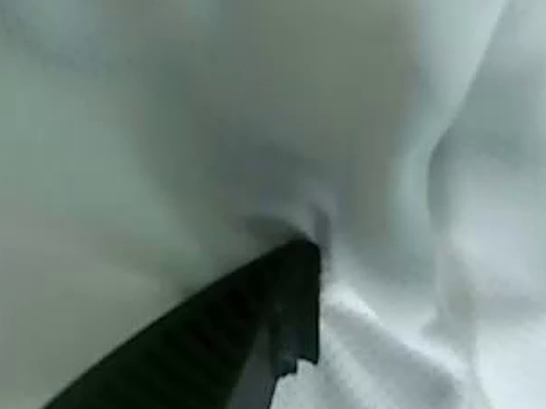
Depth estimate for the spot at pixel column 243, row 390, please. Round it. 11 cm
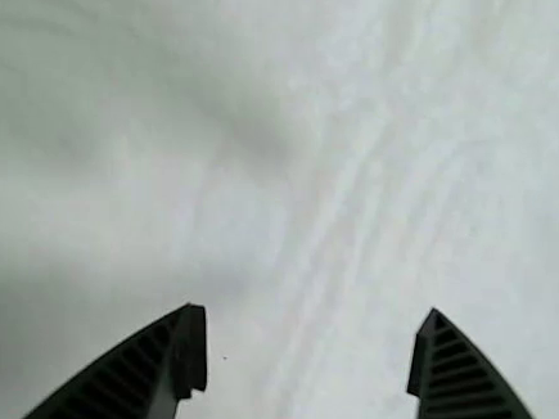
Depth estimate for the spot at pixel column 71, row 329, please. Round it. 16 cm
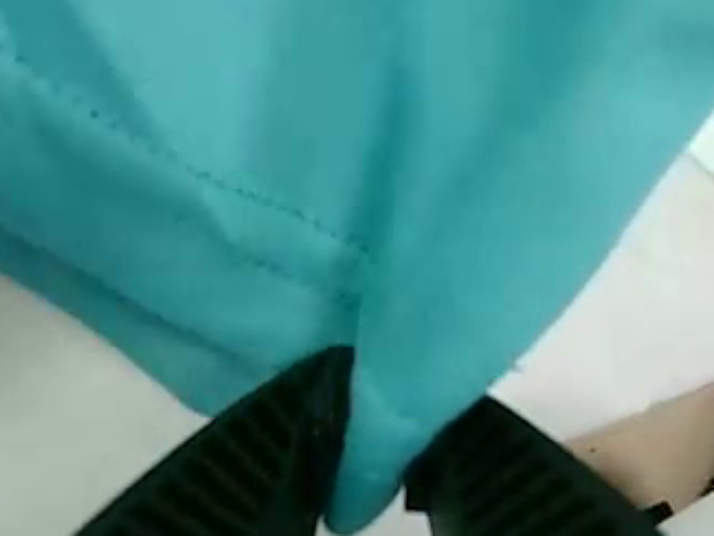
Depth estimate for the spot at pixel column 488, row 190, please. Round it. 13 cm
